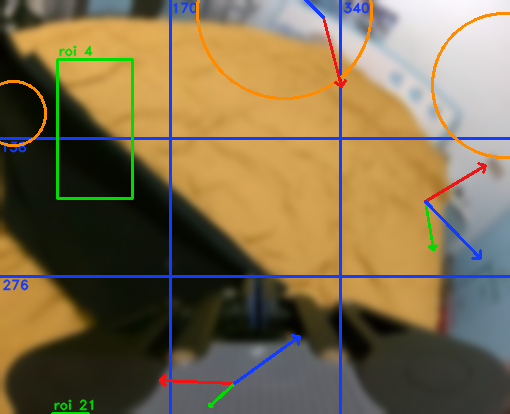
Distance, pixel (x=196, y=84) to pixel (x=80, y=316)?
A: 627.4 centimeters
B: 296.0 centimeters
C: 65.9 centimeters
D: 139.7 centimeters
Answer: C
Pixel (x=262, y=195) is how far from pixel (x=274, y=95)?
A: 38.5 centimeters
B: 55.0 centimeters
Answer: B
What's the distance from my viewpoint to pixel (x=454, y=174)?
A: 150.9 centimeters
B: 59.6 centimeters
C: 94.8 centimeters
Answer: A
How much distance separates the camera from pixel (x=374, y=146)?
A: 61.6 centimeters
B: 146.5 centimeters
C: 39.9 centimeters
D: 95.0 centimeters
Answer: D
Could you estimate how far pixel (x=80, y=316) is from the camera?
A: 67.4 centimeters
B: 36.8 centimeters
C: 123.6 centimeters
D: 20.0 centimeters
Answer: D
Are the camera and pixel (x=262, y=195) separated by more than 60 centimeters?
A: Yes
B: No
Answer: B
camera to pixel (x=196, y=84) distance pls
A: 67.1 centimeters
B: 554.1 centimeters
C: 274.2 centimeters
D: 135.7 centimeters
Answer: A
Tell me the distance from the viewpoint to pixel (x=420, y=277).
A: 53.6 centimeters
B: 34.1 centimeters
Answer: A
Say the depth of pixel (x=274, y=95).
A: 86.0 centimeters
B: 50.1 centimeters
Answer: A
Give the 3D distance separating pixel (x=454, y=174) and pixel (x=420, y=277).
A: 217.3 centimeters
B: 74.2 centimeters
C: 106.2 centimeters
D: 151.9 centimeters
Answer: D
